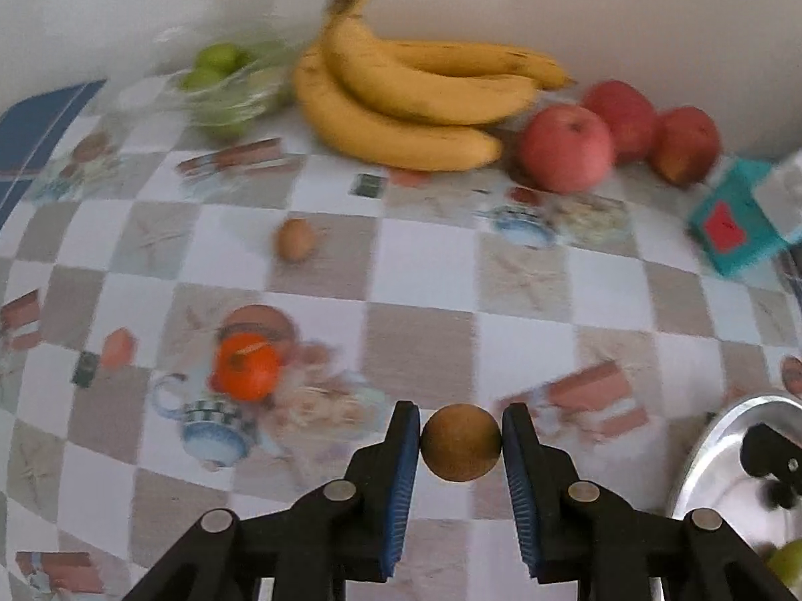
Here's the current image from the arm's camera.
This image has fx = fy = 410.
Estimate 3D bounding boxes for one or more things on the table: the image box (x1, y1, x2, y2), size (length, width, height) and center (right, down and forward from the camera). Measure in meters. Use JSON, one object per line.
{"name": "yellow banana", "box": [293, 43, 501, 172], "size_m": [0.165, 0.053, 0.053], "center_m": [-0.015, -0.128, 0.284]}

